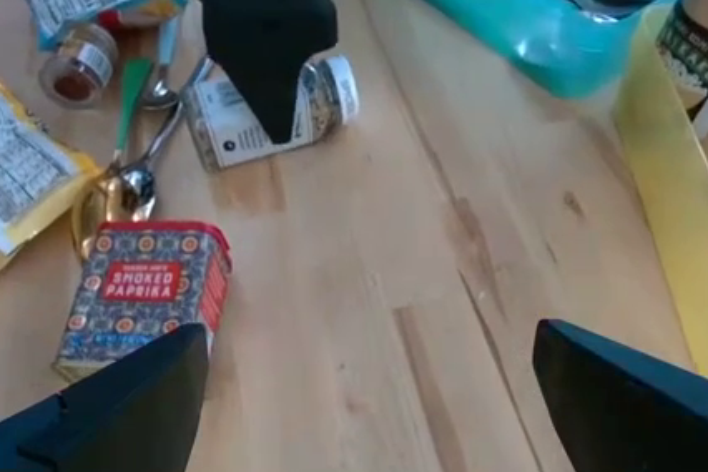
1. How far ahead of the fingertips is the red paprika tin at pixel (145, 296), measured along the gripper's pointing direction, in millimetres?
~139mm
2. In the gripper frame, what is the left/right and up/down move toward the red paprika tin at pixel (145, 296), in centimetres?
left 10.1cm, then down 5.1cm
